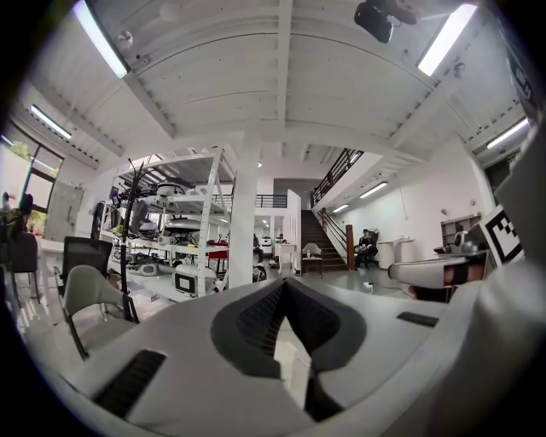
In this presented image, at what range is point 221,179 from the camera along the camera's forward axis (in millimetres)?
1484

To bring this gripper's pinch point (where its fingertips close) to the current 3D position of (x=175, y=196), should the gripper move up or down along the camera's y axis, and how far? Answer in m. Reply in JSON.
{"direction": "up", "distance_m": 0.207}

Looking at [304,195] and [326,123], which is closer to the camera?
[326,123]

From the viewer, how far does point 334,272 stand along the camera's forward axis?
2.877 meters

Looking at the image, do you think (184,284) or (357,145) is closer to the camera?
(184,284)

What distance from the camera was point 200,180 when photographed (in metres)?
1.446

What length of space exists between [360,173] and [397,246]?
2.139 metres

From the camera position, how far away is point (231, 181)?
5.000 ft

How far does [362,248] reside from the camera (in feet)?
10.664

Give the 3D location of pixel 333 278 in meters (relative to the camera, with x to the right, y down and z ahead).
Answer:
(1.110, 1.335, 2.431)

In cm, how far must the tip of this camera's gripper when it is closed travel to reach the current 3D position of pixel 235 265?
127.7

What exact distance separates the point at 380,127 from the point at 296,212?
8.359 ft

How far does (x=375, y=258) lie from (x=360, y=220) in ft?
4.774

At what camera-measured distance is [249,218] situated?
132.7 cm

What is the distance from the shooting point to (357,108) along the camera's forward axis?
4.229ft

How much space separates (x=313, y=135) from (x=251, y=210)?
136.0cm

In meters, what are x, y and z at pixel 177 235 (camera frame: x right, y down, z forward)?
(-0.921, 0.186, 0.955)

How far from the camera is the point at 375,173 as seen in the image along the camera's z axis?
8.588 feet

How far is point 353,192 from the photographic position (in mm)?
3860

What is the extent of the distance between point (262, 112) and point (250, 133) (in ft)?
1.163

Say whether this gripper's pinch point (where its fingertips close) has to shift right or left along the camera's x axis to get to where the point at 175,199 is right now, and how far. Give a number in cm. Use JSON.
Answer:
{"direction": "left", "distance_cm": 87.7}

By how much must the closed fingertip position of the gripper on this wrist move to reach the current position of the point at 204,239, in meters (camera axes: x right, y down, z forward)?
(-0.561, 0.122, 0.732)

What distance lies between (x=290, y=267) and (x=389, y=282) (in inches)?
95.73

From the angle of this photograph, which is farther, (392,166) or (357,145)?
(392,166)

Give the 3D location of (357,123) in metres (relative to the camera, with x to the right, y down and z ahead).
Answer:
(1.147, -1.389, 1.535)

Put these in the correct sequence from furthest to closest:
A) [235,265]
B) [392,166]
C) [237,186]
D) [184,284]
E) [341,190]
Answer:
[341,190]
[392,166]
[237,186]
[235,265]
[184,284]

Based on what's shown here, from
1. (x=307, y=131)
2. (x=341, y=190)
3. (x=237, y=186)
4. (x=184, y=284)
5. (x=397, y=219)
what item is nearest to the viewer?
(x=184, y=284)
